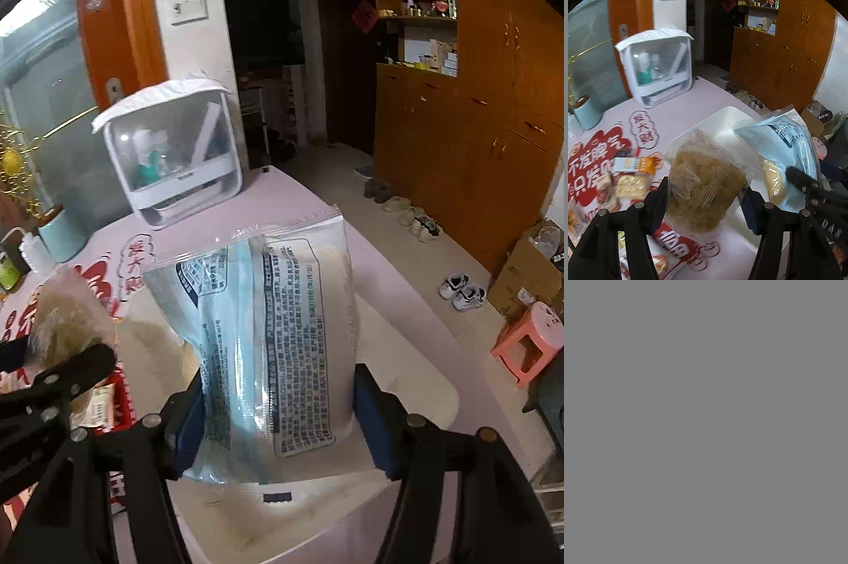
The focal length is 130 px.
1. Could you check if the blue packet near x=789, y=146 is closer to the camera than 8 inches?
yes
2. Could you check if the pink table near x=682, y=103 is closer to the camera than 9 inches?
no
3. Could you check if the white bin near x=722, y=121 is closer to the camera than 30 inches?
yes
